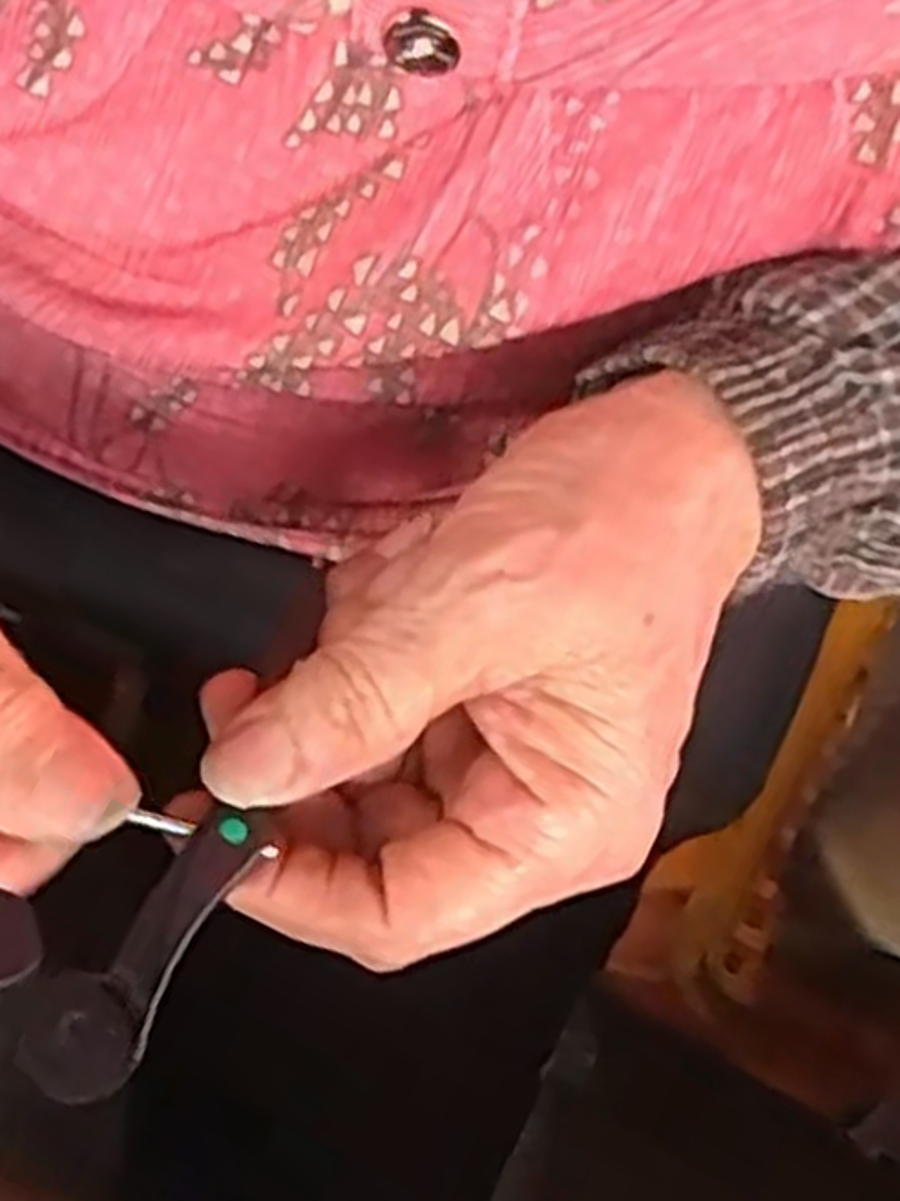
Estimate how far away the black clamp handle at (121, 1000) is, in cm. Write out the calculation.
Edge pixels: (228, 805), (47, 1096)
Actual span: about 5.4 cm
Apparent span = sqrt((228 - 47)^2 + (1096 - 805)^2) = 343 px
Focal length: about 1350 px
Depth = focal length * actual span / apparent span = 1350 * 5.4 / 343 = 21.3 cm
